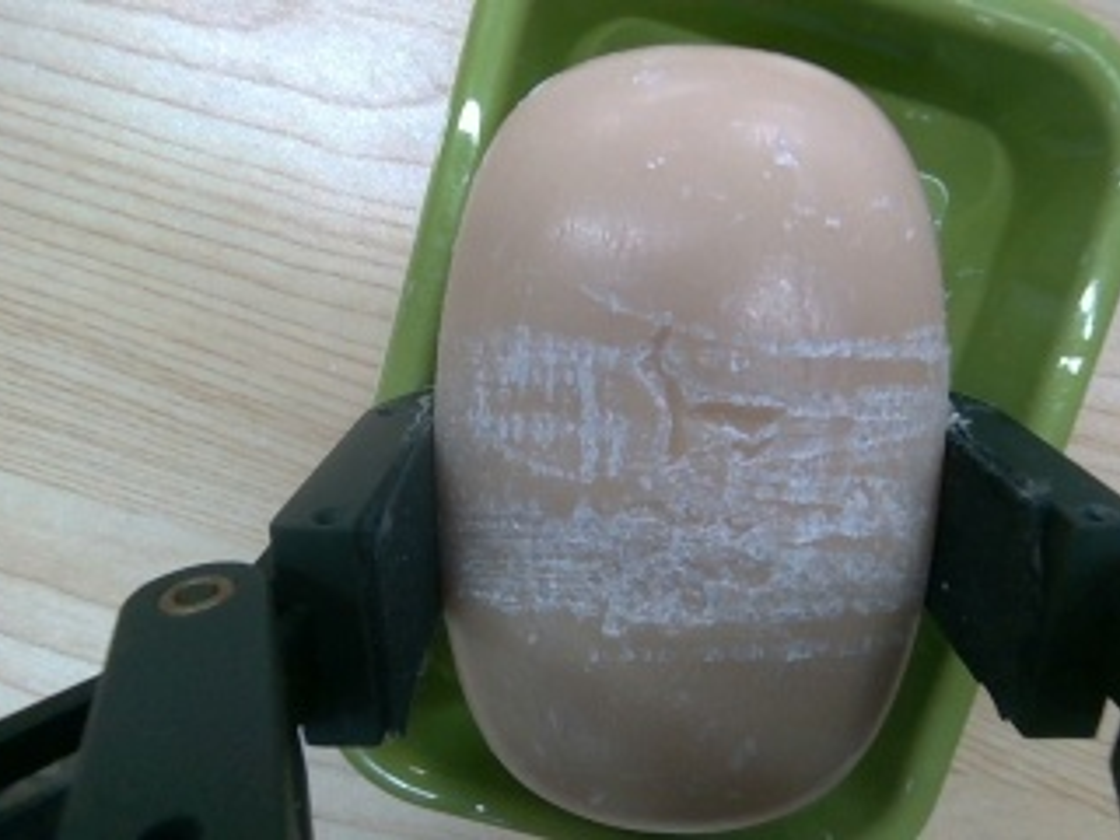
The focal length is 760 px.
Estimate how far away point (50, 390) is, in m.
0.137
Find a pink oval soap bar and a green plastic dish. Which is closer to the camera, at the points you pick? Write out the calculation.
Pink oval soap bar: pixel (691, 344), depth ≈ 7.3 cm
Green plastic dish: pixel (1006, 89), depth ≈ 11.1 cm
Depths: 7.3 < 11.1
Closer: pink oval soap bar
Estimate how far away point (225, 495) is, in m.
0.139
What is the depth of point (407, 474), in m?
0.078
